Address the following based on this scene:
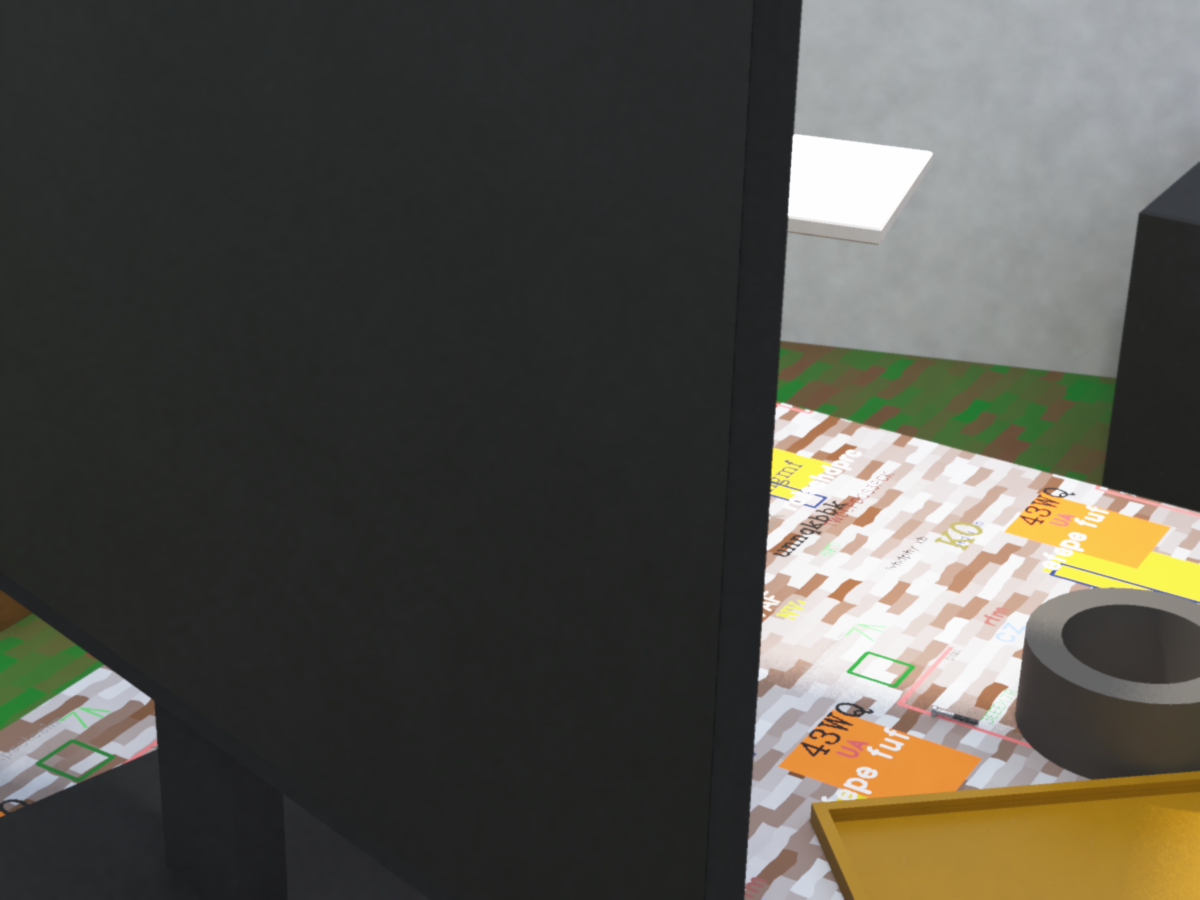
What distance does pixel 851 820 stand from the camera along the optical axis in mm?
1043

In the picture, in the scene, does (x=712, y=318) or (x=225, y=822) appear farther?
(x=225, y=822)

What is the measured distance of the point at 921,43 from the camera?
3450mm

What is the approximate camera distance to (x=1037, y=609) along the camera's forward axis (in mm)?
1133

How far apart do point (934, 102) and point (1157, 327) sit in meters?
0.606

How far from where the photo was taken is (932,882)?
100.2cm

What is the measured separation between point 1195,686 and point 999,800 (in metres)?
0.111

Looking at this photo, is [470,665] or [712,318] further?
[470,665]

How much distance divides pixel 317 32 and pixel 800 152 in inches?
15.78

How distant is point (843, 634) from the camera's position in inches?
47.29

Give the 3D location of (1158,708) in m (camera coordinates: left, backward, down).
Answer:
(-0.262, -1.057, 0.121)

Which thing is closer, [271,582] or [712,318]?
[712,318]

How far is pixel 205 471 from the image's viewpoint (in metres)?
0.843

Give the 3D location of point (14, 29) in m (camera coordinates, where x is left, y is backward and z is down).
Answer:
(0.221, -0.853, -0.159)

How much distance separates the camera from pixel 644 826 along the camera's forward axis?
70.6cm

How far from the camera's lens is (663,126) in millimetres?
609

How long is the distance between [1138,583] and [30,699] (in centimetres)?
173.5

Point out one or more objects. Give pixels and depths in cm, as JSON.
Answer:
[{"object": "bolt", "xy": [952, 715], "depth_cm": 112.5}]
